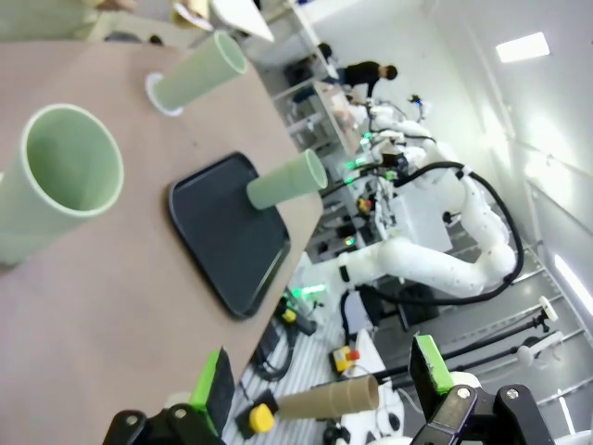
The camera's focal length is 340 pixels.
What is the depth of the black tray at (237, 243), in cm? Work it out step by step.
True size ≈ 25.8 cm
Edge pixels: (200, 171), (265, 291)
Size in pixels = √((265 − 200)² + (291 − 171)²) = 136 px
Depth = focal length × true size / size in pixels = 340 × 25.8 / 136 = 64.5 cm
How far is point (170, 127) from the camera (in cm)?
56.2
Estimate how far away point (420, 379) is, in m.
0.11
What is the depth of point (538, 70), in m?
2.20
